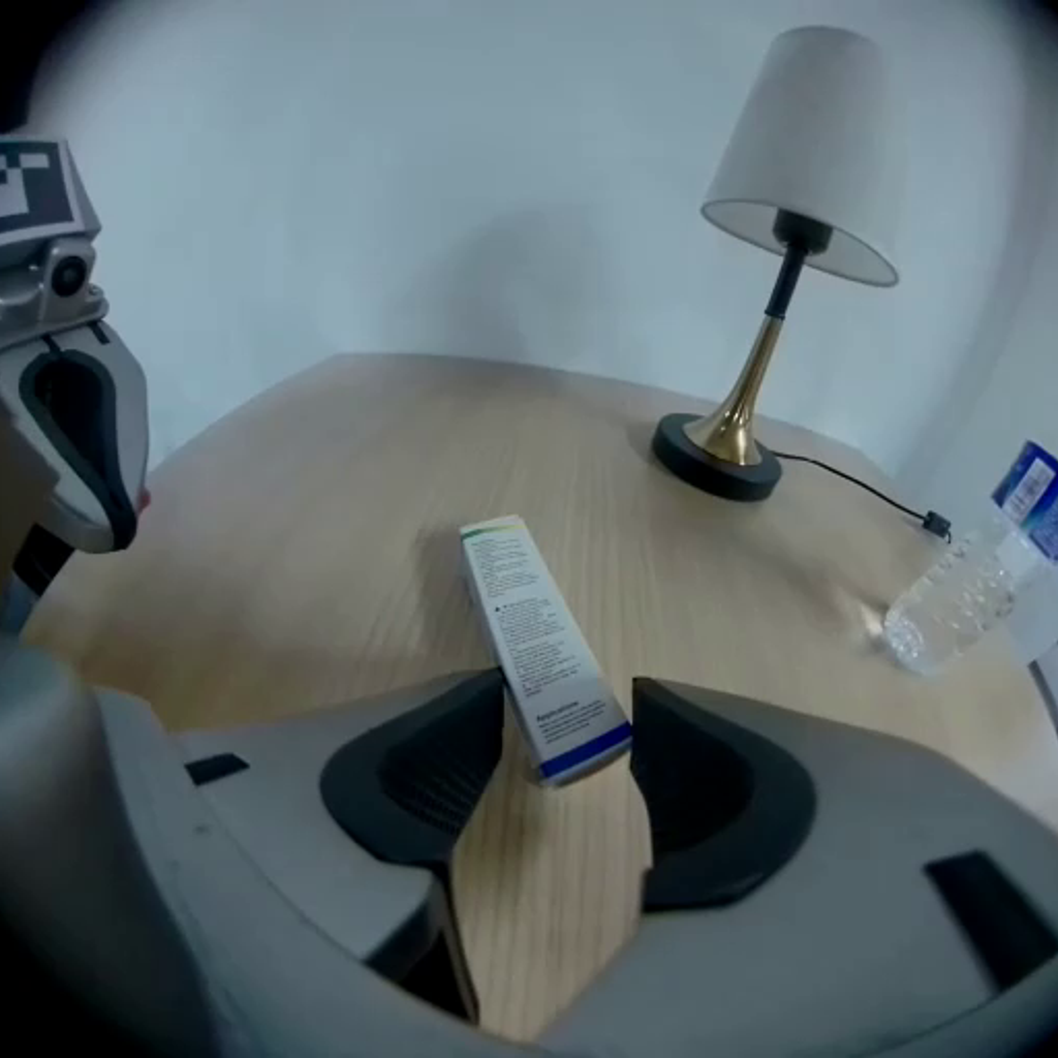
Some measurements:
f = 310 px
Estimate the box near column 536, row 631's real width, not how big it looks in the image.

about 1.0 in

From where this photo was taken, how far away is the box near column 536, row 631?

about 3.6 in

